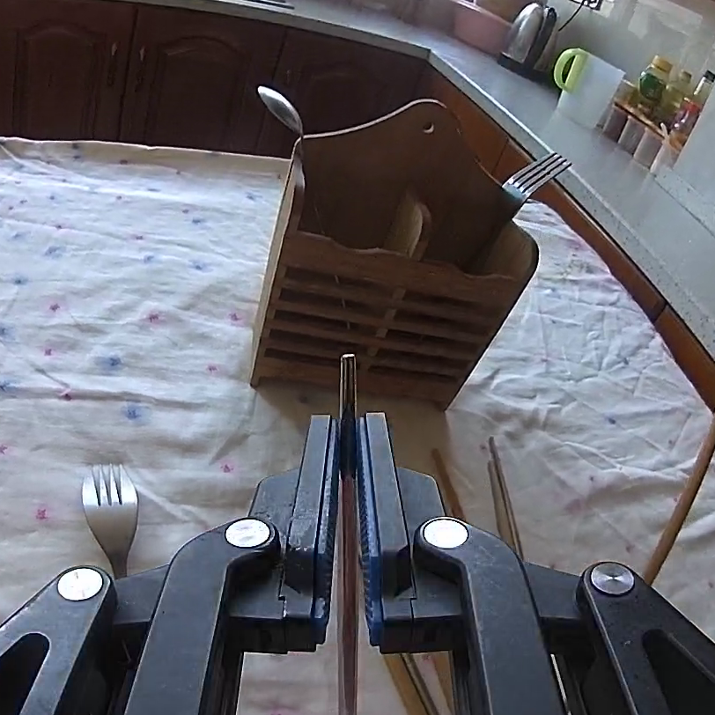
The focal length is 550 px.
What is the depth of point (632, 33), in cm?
125.7
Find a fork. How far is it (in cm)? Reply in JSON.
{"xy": [531, 185], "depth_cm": 32.4}
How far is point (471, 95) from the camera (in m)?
1.058
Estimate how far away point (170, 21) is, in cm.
108.2
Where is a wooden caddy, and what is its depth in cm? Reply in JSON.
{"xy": [394, 286], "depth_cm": 30.3}
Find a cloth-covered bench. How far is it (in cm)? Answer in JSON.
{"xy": [16, 286], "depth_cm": 33.9}
